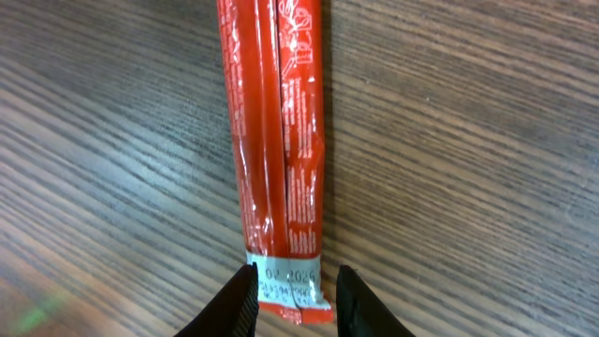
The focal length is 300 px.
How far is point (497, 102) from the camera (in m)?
0.080
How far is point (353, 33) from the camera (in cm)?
8.6
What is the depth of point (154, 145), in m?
0.119
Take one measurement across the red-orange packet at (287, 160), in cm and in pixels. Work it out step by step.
Actual span ~ 2.7 cm
Endpoints: (235, 163), (323, 159)
Apparent span = sqrt((323 - 235)**2 + (163 - 159)**2) = 88 px
